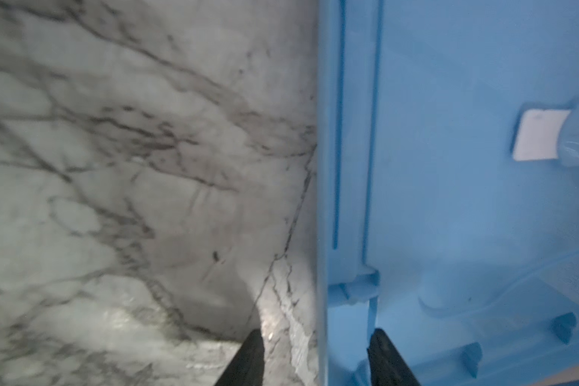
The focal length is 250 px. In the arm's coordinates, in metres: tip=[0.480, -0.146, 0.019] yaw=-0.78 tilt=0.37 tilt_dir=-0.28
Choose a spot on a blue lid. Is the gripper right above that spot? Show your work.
Blue lid: at (490, 180)
Going straight down, the gripper lands at: (304, 326)
Error right in the image ≈ 0.077 m
Error up in the image ≈ 0.053 m
Image right, in the arm's axes = (cos(yaw), sin(yaw)) = (cos(-0.78), sin(-0.78)) = (0.711, -0.703)
Image up, in the arm's axes = (-sin(yaw), cos(yaw)) = (0.703, 0.711)
Move = error right × image right + error up × image up = 0.077 × (0.711, -0.703) + 0.053 × (0.703, 0.711) = (0.092, -0.016) m
Target = tip + move = (0.480, -0.146) + (0.092, -0.016) = (0.572, -0.162) m
Distance to move = √(0.092² + (-0.016)²) = 0.093 m
Lined up (within 0.02 m)? 0.093 ≥ 0.02, so no
